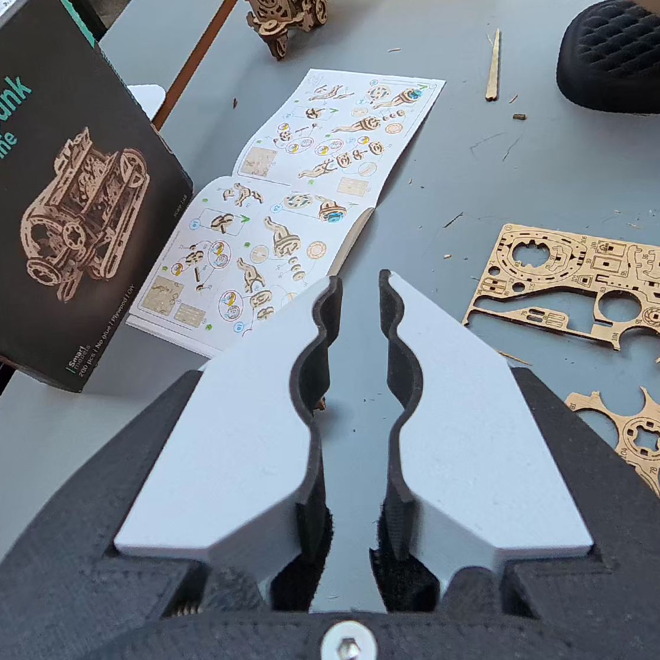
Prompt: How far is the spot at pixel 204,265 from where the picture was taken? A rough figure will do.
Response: 36 centimetres.

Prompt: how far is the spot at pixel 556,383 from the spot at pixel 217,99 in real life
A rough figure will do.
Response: 42 centimetres.

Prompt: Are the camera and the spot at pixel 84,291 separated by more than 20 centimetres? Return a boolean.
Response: True

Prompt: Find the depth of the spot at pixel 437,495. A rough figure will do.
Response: 7 centimetres.

